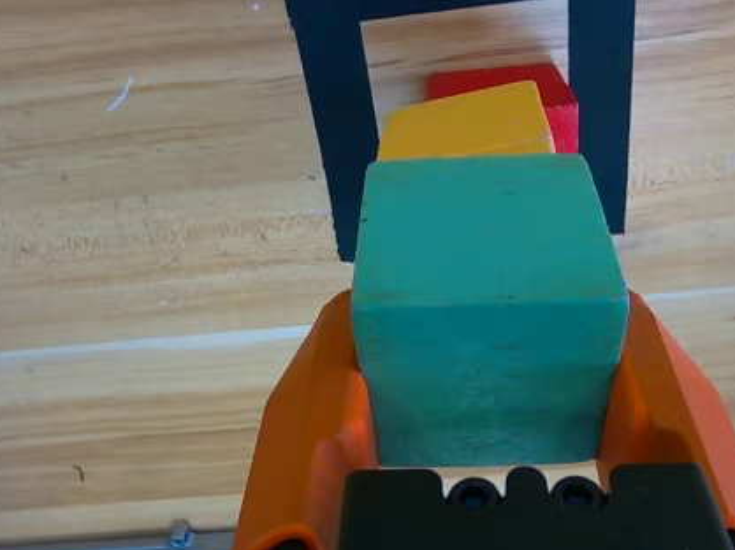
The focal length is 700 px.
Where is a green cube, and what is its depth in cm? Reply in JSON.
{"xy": [484, 306], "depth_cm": 10.1}
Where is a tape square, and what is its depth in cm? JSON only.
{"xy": [322, 74], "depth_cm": 21.6}
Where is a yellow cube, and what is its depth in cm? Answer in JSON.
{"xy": [466, 123], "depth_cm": 16.5}
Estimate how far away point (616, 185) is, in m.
0.236
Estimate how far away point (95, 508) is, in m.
0.323
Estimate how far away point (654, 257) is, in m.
0.252
